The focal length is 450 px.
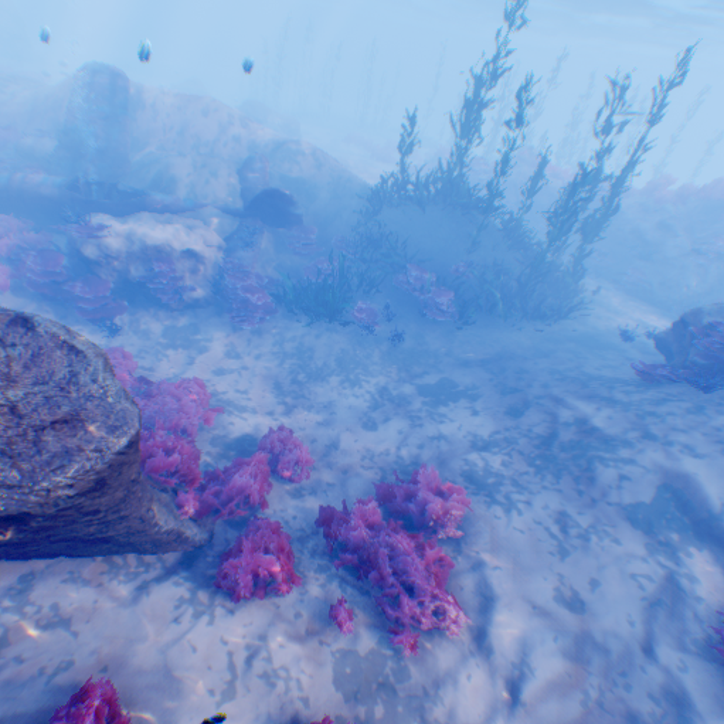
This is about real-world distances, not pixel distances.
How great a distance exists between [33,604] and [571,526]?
7563mm

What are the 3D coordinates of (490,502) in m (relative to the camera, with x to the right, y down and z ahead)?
(2.30, 2.54, 8.15)

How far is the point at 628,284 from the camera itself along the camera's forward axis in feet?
63.5

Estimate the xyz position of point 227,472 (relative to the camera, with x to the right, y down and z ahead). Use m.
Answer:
(-2.35, 1.94, 7.69)

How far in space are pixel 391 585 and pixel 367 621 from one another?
2.15 feet

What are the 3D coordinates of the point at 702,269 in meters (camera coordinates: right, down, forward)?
(13.18, -3.51, 18.55)

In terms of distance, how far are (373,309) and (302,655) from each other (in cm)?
1079

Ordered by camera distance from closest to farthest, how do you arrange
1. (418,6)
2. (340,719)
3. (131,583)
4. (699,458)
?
1. (340,719)
2. (131,583)
3. (699,458)
4. (418,6)

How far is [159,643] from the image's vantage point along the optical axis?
457cm

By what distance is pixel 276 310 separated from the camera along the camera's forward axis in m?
14.1

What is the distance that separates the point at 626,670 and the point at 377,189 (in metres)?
15.6

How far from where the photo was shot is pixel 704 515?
7376 mm

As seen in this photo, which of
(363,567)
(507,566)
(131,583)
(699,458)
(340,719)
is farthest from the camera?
(699,458)

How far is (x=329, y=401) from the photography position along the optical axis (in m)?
11.7

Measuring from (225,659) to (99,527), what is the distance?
2184 mm

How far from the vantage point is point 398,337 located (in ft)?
44.5

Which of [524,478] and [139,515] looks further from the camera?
[524,478]

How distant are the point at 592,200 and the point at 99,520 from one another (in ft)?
80.7

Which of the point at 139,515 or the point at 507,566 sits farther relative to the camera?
the point at 507,566

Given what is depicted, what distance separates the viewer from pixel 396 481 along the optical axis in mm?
8880

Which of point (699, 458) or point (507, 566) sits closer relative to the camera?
point (507, 566)

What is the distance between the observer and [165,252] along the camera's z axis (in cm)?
1330

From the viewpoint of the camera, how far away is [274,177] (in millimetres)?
17591
